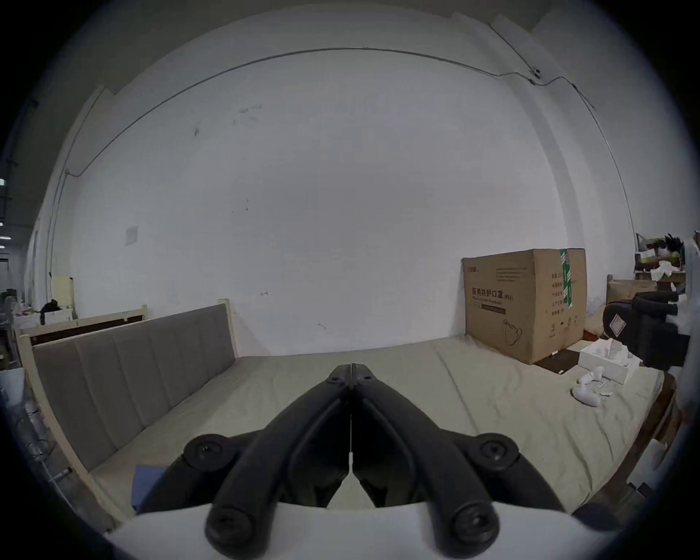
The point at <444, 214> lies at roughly 1.2 metres from the camera.
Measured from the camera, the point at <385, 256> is 1.2 metres away.
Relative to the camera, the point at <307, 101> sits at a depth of 1.2 metres.
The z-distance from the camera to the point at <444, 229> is 1.2 metres.
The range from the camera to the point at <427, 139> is 1.2 metres.
